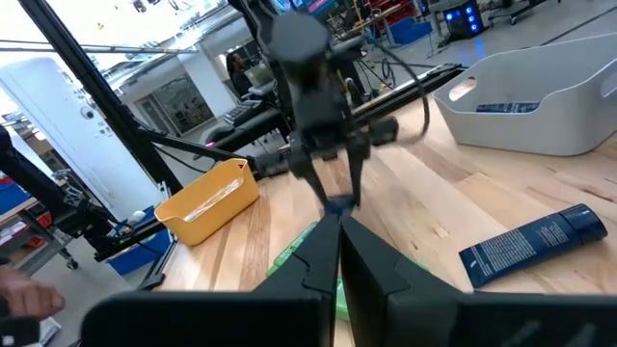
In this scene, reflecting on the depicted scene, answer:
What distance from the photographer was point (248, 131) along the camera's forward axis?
116.2cm

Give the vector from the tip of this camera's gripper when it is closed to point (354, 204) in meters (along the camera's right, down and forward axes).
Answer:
(0.047, 0.019, 0.283)

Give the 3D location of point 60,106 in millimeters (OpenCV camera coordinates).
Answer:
(-2565, -708, 3187)

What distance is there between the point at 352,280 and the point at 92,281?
3.919 metres

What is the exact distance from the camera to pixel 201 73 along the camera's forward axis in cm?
465.3

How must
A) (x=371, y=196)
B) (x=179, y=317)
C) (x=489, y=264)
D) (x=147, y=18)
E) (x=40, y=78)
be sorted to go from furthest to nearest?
(x=147, y=18) → (x=40, y=78) → (x=371, y=196) → (x=489, y=264) → (x=179, y=317)

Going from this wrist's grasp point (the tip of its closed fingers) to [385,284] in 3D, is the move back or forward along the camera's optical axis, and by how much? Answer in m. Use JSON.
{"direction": "back", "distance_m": 0.048}

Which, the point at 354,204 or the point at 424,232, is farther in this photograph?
the point at 354,204

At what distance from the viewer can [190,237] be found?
0.597 meters

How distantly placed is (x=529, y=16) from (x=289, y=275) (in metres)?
4.742

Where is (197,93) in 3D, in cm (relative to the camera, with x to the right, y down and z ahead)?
(-168.8, -124.2, 471.0)

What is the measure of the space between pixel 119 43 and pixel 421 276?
5.170 metres

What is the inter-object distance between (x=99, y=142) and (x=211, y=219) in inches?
136.27

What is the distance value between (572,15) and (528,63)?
11.993 ft

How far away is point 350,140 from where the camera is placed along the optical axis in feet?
1.266

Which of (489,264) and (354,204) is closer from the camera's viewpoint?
(489,264)

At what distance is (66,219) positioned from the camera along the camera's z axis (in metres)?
0.741

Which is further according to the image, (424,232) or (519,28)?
(519,28)

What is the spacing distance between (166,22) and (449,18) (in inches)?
151.96

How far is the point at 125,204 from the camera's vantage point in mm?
3548

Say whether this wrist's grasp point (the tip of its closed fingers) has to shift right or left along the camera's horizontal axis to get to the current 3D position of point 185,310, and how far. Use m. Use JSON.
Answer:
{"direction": "left", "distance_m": 0.024}

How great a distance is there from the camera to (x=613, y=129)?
13.30 inches

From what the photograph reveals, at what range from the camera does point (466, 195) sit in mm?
366

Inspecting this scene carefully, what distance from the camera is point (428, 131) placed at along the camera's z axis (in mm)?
559

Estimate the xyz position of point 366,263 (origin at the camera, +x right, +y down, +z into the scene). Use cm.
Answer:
(1.3, 2.0, 7.1)

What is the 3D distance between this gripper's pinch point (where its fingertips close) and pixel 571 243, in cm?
23.4

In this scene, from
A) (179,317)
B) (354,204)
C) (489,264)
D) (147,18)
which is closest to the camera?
(179,317)
